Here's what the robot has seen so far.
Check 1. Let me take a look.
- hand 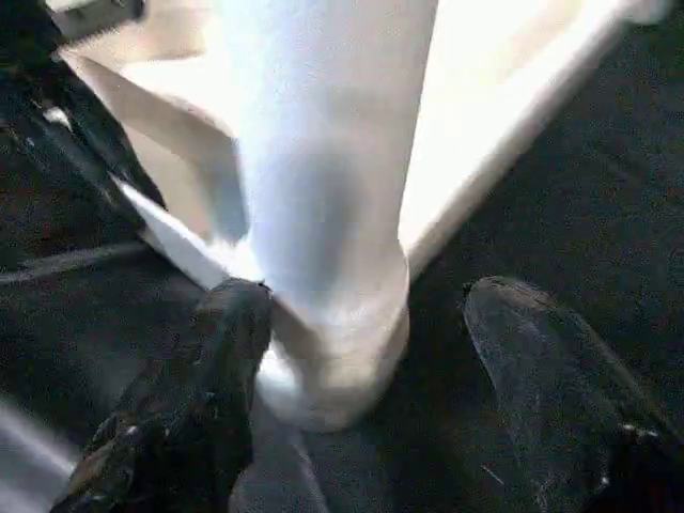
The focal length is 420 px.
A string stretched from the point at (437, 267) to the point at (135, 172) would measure fifteen centimetres.
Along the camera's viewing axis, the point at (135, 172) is nineteen centimetres out.
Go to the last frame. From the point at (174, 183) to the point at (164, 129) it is five centimetres.
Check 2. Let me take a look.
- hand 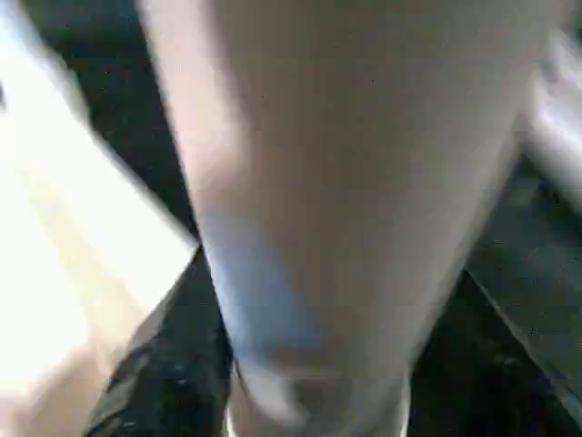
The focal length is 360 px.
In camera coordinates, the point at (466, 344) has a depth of seven centimetres.
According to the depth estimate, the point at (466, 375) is seven centimetres from the camera.
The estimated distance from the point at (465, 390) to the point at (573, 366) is fifteen centimetres.
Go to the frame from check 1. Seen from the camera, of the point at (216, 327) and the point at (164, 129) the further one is the point at (164, 129).
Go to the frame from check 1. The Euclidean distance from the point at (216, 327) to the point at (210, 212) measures sixteen centimetres.
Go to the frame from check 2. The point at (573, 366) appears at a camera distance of seventeen centimetres.
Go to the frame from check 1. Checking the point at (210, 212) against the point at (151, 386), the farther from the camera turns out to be the point at (210, 212).
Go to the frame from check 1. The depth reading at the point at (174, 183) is twenty-four centimetres.
